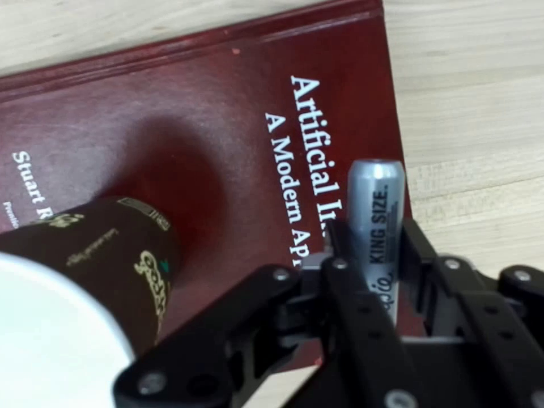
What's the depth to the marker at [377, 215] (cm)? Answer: Roughly 15 cm from the viewpoint.
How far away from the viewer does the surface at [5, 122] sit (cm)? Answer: It's 21 cm away.
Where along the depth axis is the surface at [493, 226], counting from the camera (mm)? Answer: It's roughly 260 mm from the lens.
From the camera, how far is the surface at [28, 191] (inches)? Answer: The depth is 9 in.
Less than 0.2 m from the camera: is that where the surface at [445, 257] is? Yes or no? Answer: Yes.
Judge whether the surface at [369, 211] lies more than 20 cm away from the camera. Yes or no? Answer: No.
